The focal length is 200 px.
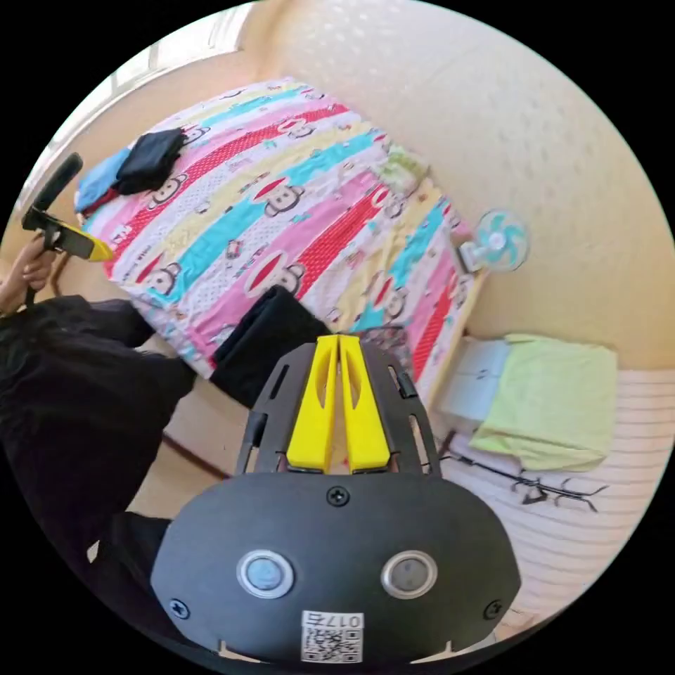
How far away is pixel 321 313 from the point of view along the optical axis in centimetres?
71.1

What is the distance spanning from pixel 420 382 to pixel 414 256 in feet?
2.123

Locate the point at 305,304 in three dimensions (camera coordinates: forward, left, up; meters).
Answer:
(0.687, 0.117, 0.141)

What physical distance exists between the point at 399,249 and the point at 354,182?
0.407m

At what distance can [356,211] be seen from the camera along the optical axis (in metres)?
0.773

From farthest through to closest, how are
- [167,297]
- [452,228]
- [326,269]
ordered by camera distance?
[452,228] > [326,269] > [167,297]

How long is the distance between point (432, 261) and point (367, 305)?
542mm

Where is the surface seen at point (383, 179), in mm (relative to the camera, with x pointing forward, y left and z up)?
(830, -245, 884)

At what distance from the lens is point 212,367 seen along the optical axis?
0.545 m

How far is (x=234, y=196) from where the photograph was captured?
0.571 meters

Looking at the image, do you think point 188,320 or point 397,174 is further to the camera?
point 397,174

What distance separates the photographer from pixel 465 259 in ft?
3.651

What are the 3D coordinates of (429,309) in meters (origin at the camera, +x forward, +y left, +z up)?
(0.958, -0.481, 0.177)

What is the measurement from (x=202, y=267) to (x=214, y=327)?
214 millimetres

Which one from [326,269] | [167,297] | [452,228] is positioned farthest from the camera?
[452,228]

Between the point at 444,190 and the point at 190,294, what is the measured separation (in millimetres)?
1640

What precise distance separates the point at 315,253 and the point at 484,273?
1.322 meters

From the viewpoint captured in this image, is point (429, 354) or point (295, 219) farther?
point (429, 354)

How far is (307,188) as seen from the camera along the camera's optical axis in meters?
0.680

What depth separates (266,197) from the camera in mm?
616

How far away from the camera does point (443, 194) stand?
1042 millimetres

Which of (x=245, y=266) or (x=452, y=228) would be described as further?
(x=452, y=228)

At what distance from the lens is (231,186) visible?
562 millimetres
